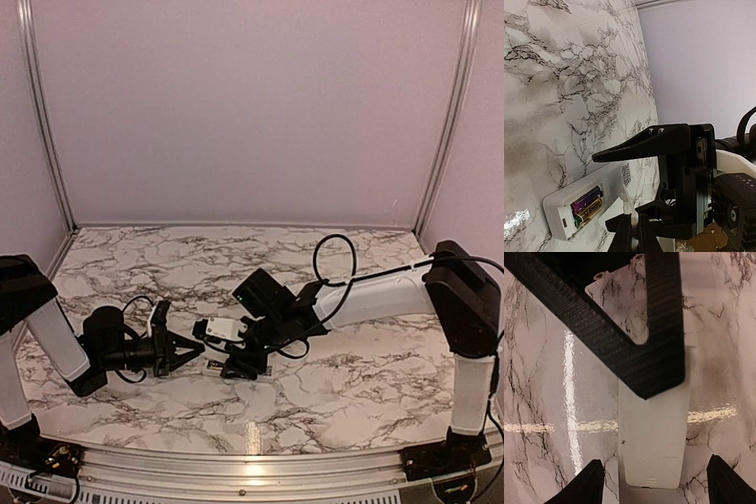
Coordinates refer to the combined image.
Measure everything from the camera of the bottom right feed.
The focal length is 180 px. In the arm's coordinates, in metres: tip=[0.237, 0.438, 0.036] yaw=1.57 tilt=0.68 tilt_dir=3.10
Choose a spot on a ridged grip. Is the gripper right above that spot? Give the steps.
Ridged grip: pixel (652, 482)
Spot straight below the gripper: (656, 467)
Gap right in the picture: about -0.003 m
Gap up in the picture: about 0.001 m
Picture right, in the arm's axes = (cos(yaw), sin(yaw)) = (cos(1.57), sin(1.57)) = (0.001, 1.000)
Picture up, in the arm's axes = (-sin(yaw), cos(yaw)) = (-1.000, 0.001)
Move = gap right * picture right + gap up * picture up = -0.003 * (0.001, 1.000) + 0.001 * (-1.000, 0.001) = (-0.001, -0.003) m
Target = tip + move = (0.237, 0.438) + (-0.001, -0.003) = (0.236, 0.435) m
Length of the move = sqrt((-0.001)^2 + (-0.003)^2) = 0.003 m
Lined up (within 0.02 m)? 0.003 < 0.02, so yes
